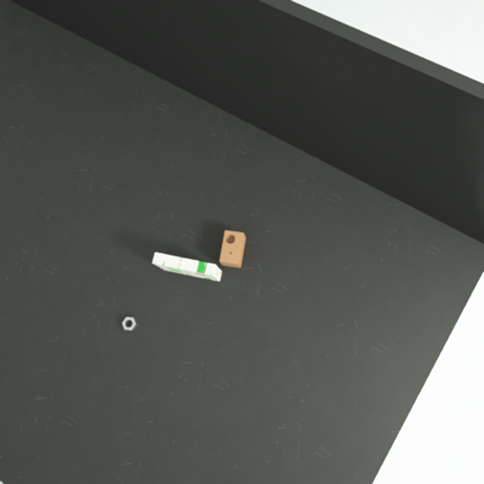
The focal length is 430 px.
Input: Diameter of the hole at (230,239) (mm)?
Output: 20 millimetres
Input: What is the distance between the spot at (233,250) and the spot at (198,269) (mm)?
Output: 89 millimetres
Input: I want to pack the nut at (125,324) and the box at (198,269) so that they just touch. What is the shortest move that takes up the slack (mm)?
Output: 118 millimetres
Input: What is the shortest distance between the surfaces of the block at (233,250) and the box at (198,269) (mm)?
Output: 13 millimetres
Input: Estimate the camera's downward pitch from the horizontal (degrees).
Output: 76 deg
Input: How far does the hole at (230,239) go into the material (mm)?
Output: 13 millimetres
